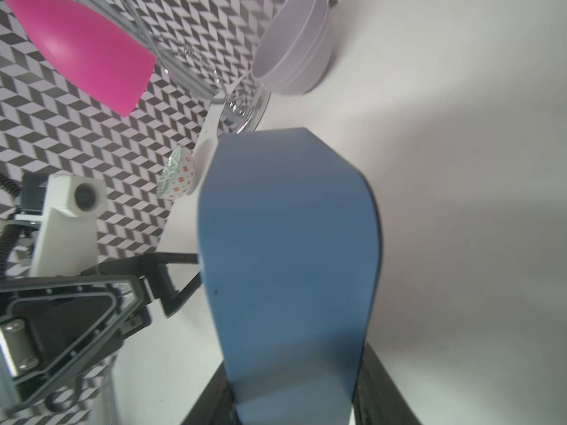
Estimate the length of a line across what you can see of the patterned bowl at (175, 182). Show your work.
True size ≈ 10.3 cm
Edges: (170, 199), (189, 151)
Apparent size = √((189 − 170)² + (199 − 151)²) = 52 px
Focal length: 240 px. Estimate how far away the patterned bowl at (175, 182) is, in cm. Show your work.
Depth = focal length × true size ÷ apparent size = 240 × 10.3 ÷ 52 = 47.5 cm
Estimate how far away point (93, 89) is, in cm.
25.3
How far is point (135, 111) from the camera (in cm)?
58.0
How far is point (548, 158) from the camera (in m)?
0.125
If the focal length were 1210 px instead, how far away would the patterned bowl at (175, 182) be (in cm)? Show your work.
Depth = focal length × true size ÷ apparent size = 1210 × 10.3 ÷ 52 = 239.7 cm
